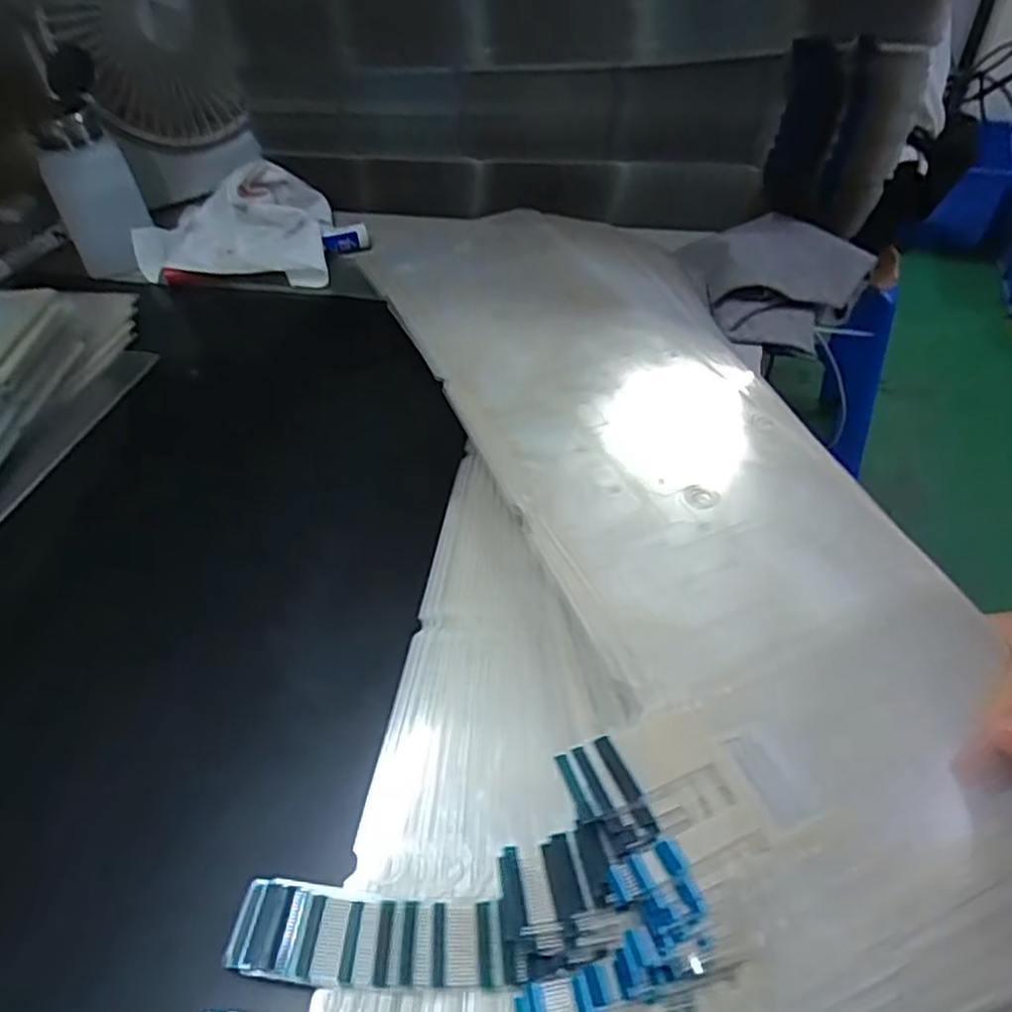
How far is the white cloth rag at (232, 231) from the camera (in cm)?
50.0
